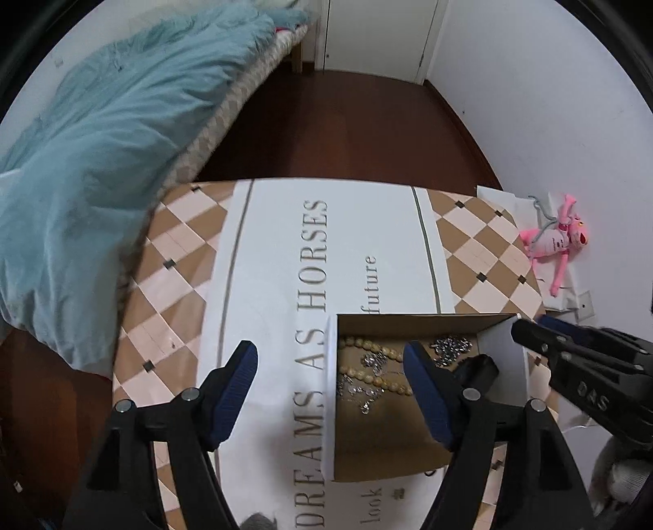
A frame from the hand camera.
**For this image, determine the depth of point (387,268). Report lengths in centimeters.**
27.4 centimeters

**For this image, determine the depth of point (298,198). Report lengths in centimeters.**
30.6 centimeters

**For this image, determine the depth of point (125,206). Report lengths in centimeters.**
22.4 centimeters

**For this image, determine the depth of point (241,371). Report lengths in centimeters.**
9.3 centimeters

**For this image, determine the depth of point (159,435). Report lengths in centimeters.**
5.7 centimeters

